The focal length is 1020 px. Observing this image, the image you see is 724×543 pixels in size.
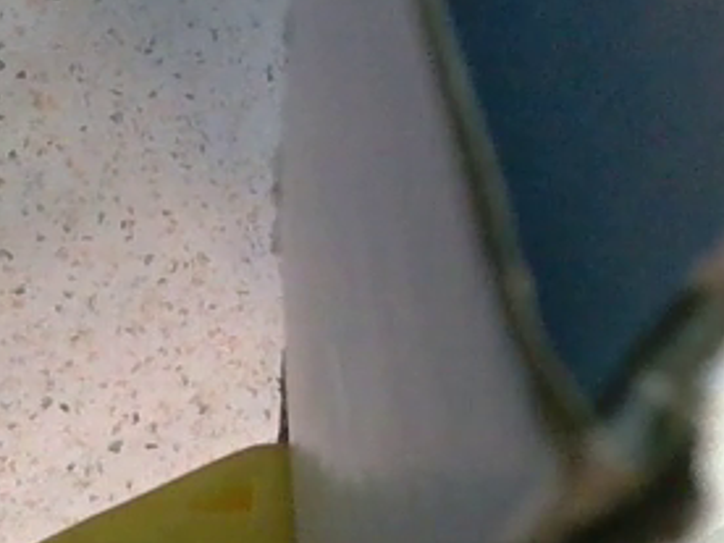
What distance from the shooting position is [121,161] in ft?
0.976

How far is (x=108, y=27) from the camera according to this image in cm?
29.2

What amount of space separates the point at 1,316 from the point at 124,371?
0.042 meters

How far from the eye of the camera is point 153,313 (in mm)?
306

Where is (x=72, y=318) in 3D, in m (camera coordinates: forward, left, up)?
(0.287, 0.081, -0.013)

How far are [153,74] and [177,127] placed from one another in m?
0.018

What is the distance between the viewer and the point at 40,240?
10.99 inches

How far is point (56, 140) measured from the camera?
0.282 metres

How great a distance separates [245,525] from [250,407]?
0.849ft

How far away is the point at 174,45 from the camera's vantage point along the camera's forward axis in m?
0.310

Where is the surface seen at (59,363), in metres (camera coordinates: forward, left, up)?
(0.284, 0.084, -0.025)

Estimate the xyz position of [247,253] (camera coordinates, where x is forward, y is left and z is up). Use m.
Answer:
(0.331, 0.037, 0.006)

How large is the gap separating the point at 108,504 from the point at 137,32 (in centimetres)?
13.8

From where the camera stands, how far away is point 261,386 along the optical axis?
13.28 inches

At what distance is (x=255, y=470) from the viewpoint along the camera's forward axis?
0.281ft

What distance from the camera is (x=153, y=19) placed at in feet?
0.997
